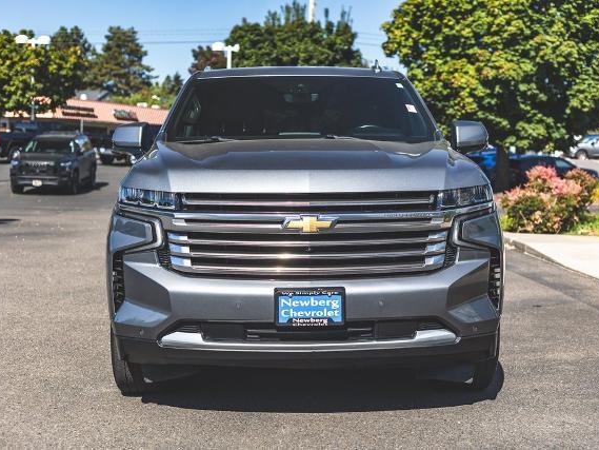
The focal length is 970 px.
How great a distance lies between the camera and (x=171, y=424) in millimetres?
5188

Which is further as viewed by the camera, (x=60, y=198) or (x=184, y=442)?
(x=60, y=198)

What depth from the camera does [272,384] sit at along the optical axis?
6.06 m

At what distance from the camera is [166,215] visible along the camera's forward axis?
5.03 m

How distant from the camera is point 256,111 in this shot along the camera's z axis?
6512 millimetres

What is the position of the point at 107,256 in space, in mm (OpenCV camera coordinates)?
(-1025, 169, 5180)

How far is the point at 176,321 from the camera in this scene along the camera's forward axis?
16.2 feet

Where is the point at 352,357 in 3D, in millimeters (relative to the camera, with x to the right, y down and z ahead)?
(271, 682, 4962)

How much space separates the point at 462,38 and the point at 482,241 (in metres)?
31.2

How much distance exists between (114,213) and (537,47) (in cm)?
2826

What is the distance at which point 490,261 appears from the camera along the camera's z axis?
5.20 metres

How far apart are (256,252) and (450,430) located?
4.56ft

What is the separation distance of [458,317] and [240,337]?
1133mm

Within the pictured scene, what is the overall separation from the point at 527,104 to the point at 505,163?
3.59m

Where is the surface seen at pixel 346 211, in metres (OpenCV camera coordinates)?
(0.24, -0.07, 4.96)

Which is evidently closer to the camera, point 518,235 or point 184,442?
point 184,442

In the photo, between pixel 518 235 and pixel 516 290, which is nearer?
pixel 516 290

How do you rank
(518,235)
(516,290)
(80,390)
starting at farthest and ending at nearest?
(518,235) > (516,290) > (80,390)

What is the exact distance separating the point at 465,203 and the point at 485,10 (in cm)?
3040

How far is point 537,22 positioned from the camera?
32.3 meters

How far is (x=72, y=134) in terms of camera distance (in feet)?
100

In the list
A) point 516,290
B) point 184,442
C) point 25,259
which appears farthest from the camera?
point 25,259

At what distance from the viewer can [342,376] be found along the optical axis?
6.25 m
